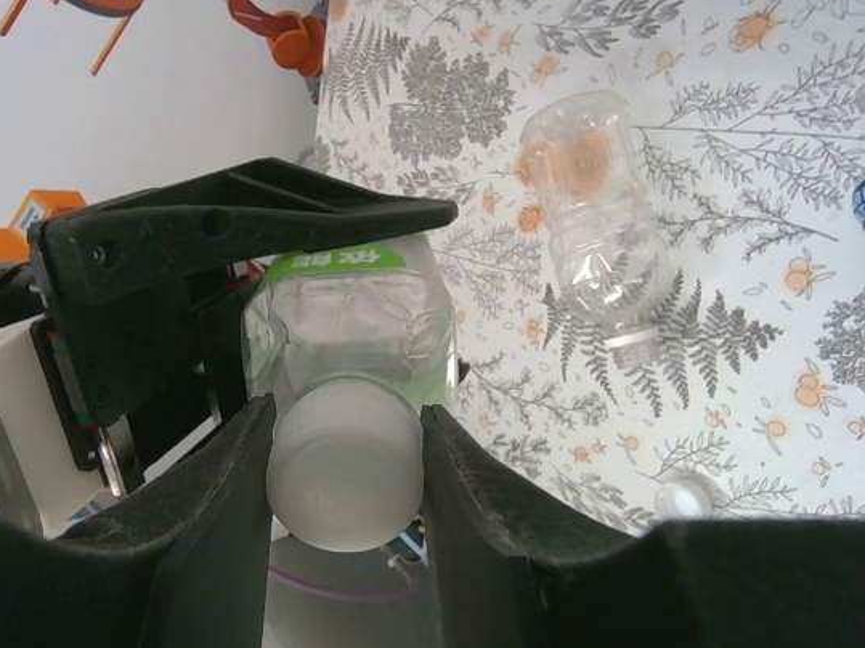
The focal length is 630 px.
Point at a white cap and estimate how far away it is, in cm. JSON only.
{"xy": [345, 461], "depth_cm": 12.2}
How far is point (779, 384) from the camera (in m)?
0.333
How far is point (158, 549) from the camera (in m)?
0.061
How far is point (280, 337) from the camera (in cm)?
16.8
